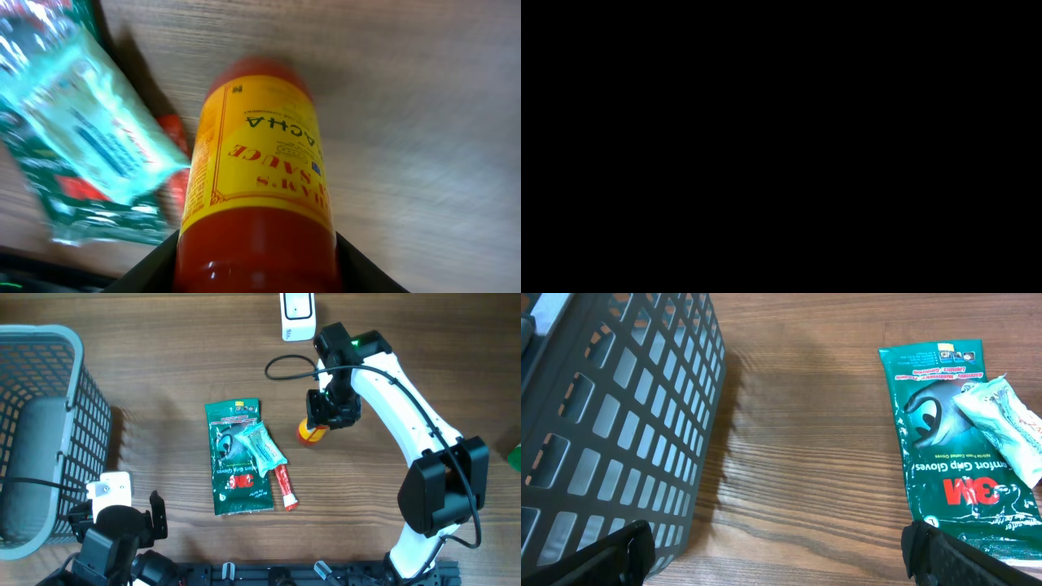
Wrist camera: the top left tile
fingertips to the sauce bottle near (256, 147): 3.7 centimetres
